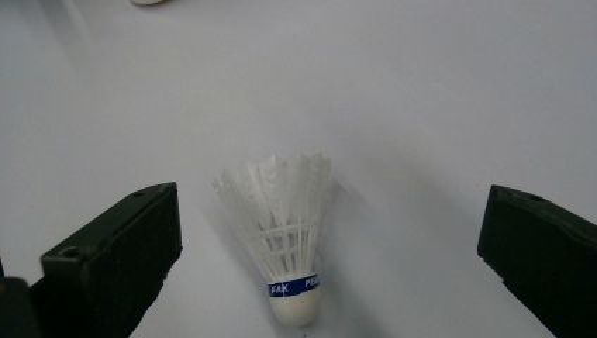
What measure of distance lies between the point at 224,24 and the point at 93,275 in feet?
0.916

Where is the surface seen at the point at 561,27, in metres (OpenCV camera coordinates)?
(0.213, -0.115, 0.247)

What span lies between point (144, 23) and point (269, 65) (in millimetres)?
143

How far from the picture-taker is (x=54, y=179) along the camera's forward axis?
21.3cm

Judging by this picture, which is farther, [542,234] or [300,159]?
[300,159]

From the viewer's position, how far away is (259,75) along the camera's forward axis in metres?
0.245

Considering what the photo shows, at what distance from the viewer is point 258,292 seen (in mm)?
165

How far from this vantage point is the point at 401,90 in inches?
8.87

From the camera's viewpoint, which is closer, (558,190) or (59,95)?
(558,190)

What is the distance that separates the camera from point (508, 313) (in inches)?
5.88

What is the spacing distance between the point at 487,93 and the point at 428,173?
0.084 meters

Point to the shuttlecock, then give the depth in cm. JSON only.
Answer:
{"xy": [286, 244], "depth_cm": 14.4}

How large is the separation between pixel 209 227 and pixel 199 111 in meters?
0.093

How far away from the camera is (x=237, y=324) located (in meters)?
0.158

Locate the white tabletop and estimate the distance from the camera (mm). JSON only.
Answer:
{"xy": [424, 106], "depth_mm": 217}

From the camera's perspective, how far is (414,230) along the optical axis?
0.174 m

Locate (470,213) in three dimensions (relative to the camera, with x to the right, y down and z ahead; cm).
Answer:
(10.0, 2.6, 17.6)

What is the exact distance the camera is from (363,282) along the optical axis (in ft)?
0.534

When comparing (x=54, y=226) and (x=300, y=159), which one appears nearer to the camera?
(x=300, y=159)
